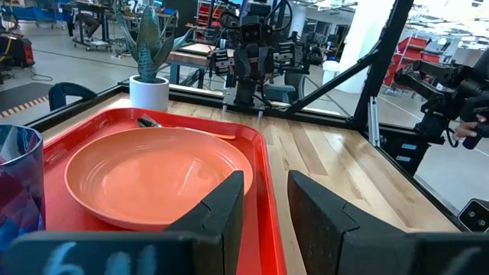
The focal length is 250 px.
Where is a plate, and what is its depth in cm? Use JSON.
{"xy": [141, 174], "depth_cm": 38.2}
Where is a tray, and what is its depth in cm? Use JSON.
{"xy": [262, 260], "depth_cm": 27.0}
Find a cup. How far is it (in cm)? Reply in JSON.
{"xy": [23, 211], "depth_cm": 20.5}
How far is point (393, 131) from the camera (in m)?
0.79
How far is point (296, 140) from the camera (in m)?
0.62
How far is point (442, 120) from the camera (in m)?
0.77
